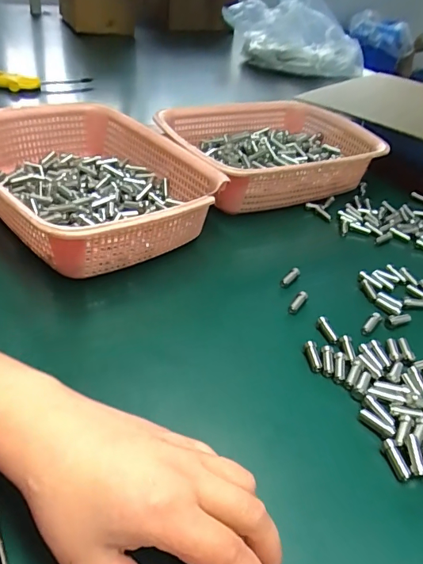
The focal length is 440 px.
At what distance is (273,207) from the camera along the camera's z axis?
22.74 inches

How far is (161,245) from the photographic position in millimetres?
453

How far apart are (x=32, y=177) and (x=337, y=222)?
382 mm

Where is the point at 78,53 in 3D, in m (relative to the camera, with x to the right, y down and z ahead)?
(-0.393, -0.678, 1.315)

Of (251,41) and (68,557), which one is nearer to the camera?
(68,557)

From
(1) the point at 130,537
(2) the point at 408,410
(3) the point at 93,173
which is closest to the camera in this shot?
(1) the point at 130,537

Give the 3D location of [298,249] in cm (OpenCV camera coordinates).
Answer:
(10.0, -3.7, 51.3)

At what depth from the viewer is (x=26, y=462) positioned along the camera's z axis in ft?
0.688

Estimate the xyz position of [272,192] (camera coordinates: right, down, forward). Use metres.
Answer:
(0.076, -0.111, 0.551)

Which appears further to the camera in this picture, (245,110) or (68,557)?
(245,110)

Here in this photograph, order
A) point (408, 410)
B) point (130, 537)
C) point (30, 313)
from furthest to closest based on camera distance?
1. point (30, 313)
2. point (408, 410)
3. point (130, 537)

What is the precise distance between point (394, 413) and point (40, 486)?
254 millimetres

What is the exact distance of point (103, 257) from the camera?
1.333ft

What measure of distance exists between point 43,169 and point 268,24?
910 millimetres

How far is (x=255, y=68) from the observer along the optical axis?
1.213 metres

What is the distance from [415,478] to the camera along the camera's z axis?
30.1 centimetres

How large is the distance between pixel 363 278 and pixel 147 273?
0.748 ft

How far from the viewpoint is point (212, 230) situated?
530 mm

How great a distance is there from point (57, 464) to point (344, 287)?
35.2 centimetres

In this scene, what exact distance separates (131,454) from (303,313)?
249 mm

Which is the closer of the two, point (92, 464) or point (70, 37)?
point (92, 464)

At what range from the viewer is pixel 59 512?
0.675 feet

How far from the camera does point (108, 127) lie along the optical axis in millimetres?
591
